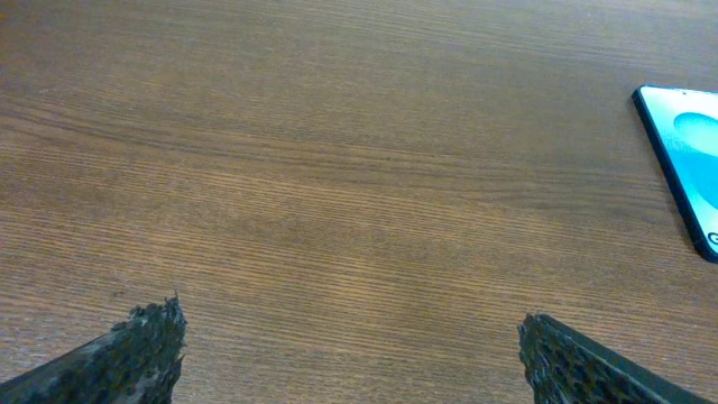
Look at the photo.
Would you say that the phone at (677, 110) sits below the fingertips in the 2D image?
no
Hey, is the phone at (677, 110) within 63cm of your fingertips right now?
yes
